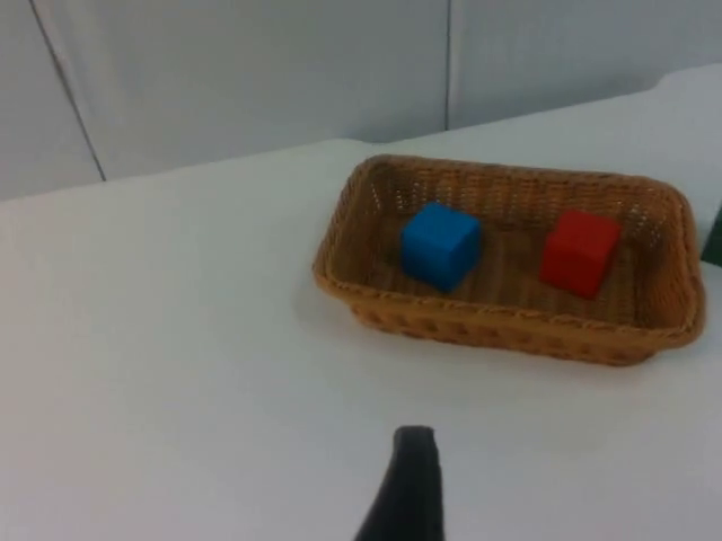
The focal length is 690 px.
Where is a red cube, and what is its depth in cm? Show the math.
Location: (580, 247)
Edge pixels: (563, 289), (593, 214)
Apparent size = √((593 - 563)² + (289 - 214)²) = 81 px
Physical size ≈ 6.8 cm
Distance from the camera = focal length × physical size / apparent size = 690 × 6.8 / 81 = 57.9 cm
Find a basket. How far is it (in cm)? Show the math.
Location: (648, 307)
Edge pixels: (325, 237), (699, 279)
Apparent size = √((699 - 325)² + (279 - 237)²) = 376 px
Physical size ≈ 29.1 cm
Distance from the camera = focal length × physical size / apparent size = 690 × 29.1 / 376 = 53.4 cm
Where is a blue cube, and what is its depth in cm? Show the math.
Location: (442, 237)
Edge pixels: (423, 280), (457, 210)
Apparent size = √((457 - 423)² + (280 - 210)²) = 78 px
Physical size ≈ 6.7 cm
Distance from the camera = focal length × physical size / apparent size = 690 × 6.7 / 78 = 59.3 cm
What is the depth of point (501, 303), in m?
0.589
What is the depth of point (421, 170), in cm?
64.9
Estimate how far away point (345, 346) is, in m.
0.576
